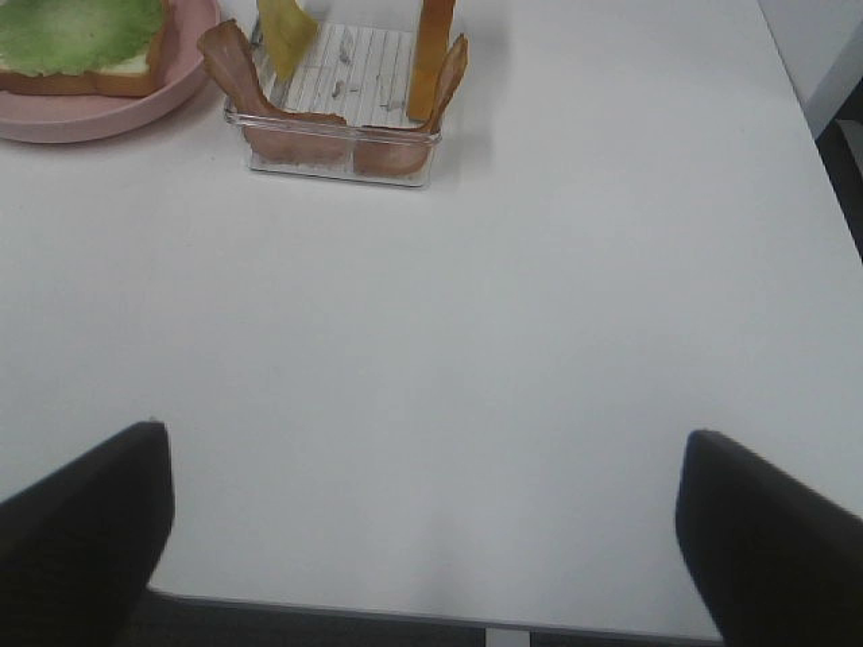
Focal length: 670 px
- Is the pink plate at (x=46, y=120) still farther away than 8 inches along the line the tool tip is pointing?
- Yes
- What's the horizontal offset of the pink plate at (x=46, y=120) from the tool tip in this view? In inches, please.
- Probably 9.0 inches left.
